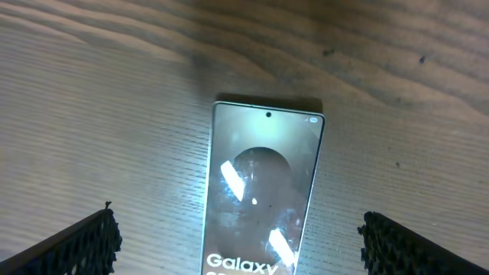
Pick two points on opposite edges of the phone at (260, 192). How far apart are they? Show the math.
Physical span ≈ 7.7 cm
Endpoints: (206, 187), (309, 197)
Span in pixels = √((309 - 206)² + (197 - 187)²) = 103 px
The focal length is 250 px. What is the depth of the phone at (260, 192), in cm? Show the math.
Depth = focal length · physical span / span in pixels = 250 · 7.7 / 103 = 18.7 cm
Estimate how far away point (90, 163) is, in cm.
19.6
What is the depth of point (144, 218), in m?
0.206
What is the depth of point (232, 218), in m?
0.192
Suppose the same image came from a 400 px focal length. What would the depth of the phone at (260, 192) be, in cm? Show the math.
Depth = focal length · physical span / span in pixels = 400 · 7.7 / 103 = 29.9 cm
